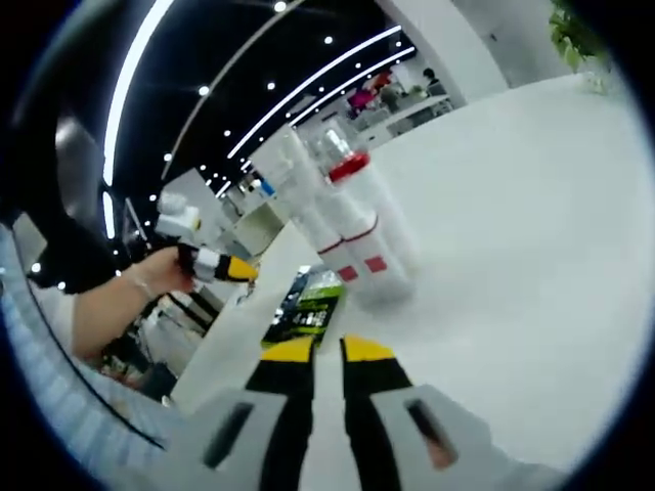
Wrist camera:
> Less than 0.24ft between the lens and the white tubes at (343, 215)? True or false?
False.
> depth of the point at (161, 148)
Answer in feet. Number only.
8.4
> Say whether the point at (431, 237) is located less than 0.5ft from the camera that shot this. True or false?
False.
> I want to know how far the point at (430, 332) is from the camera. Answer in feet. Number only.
0.5
